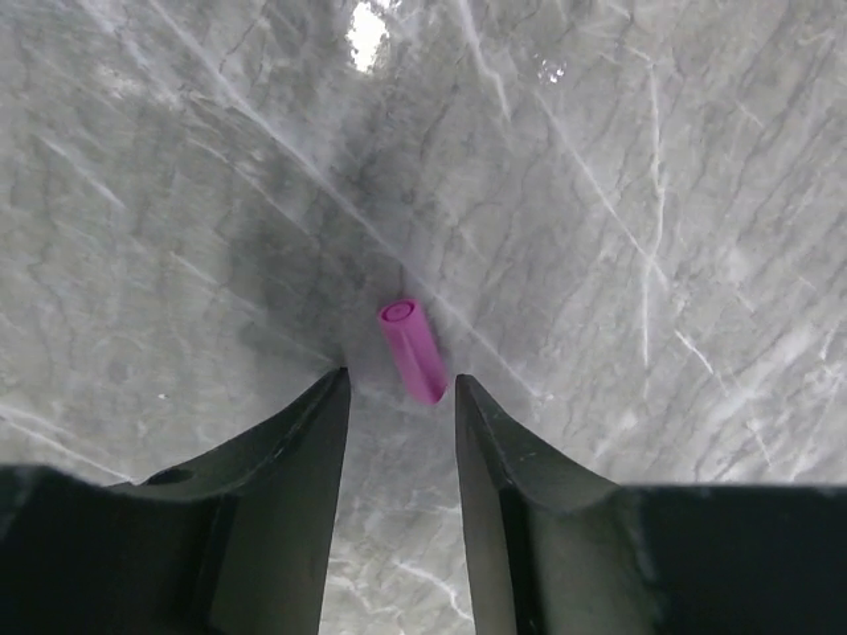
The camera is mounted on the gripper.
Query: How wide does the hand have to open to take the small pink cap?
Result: Roughly 0.5 inches.
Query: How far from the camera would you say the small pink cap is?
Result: Roughly 5.4 inches.
